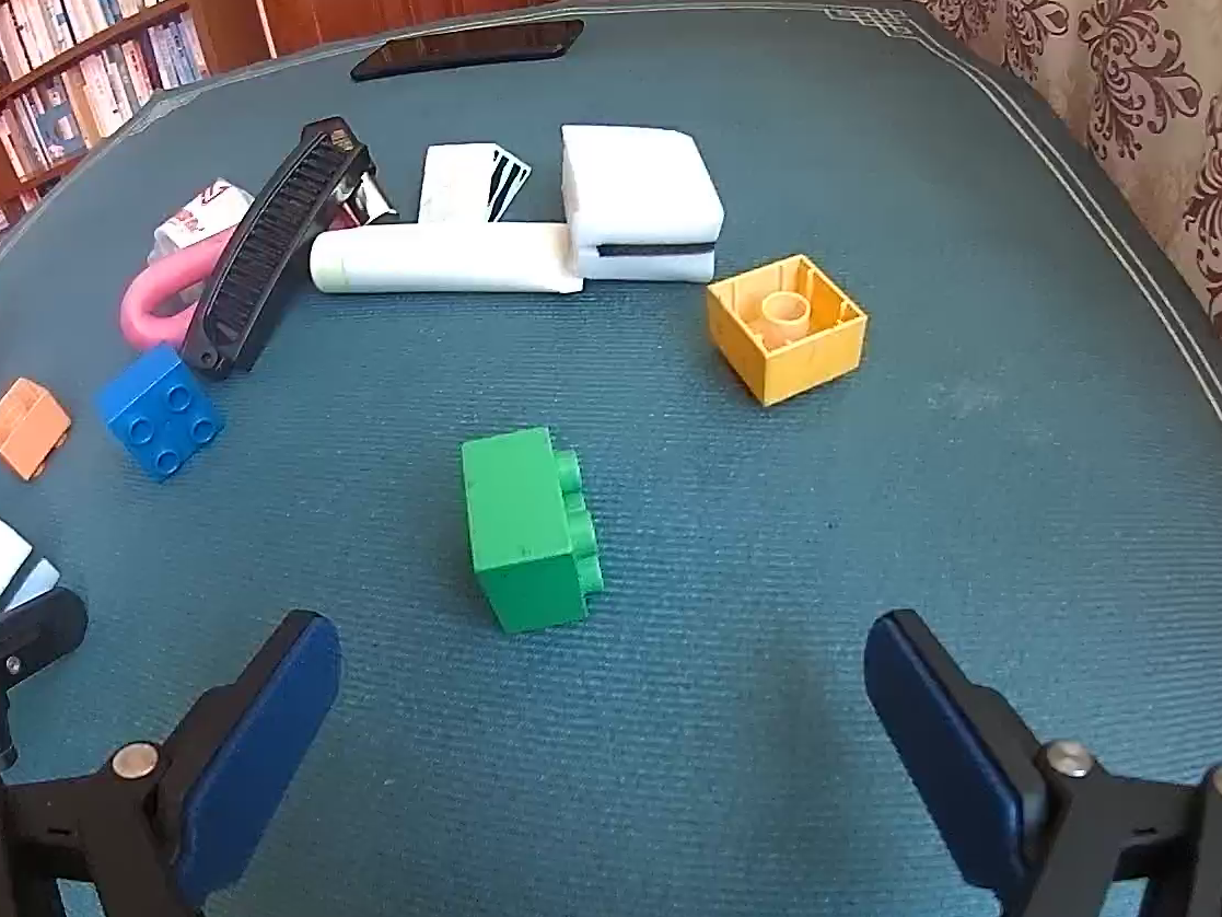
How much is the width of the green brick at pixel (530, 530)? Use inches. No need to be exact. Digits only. 1
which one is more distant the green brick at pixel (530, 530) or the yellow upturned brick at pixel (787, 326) yellow upturned brick
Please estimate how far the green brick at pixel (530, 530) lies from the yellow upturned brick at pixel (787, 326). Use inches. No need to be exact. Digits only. 3
